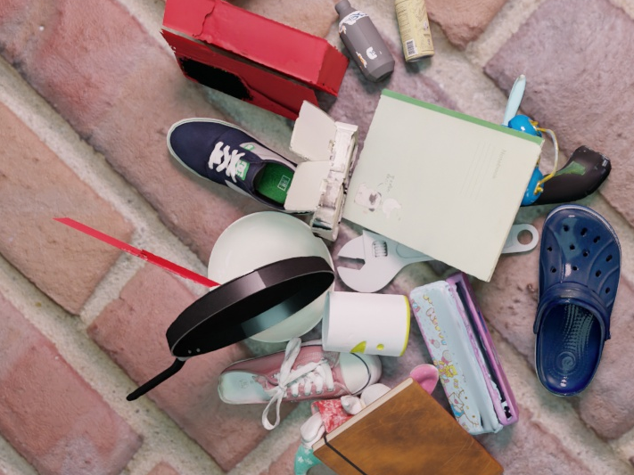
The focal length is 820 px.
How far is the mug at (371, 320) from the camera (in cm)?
109.1
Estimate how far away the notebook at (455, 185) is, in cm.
103.9
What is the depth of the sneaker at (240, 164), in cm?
110.5
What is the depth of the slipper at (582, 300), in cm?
104.6
